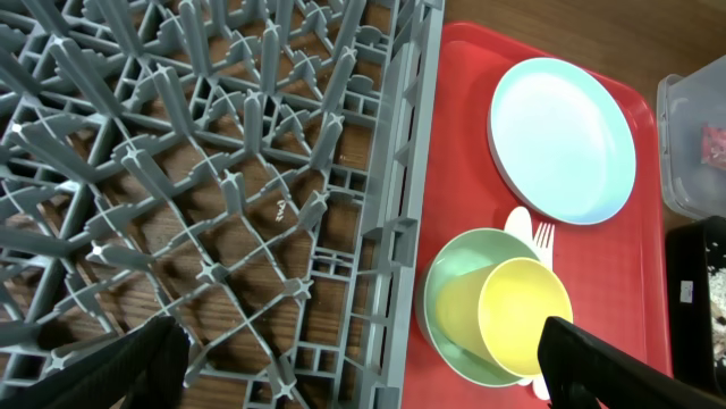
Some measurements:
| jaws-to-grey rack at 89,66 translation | left: 16.5 cm, up: 5.1 cm, forward: 16.2 cm |
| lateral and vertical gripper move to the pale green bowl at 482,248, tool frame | right: 10.1 cm, down: 9.7 cm |
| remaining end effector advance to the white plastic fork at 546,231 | 24.5 cm |
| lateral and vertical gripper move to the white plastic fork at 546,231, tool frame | right: 18.2 cm, down: 11.1 cm |
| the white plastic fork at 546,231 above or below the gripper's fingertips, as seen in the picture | above |
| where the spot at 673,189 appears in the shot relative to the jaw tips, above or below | above |
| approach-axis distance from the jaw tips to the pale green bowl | 19.3 cm |
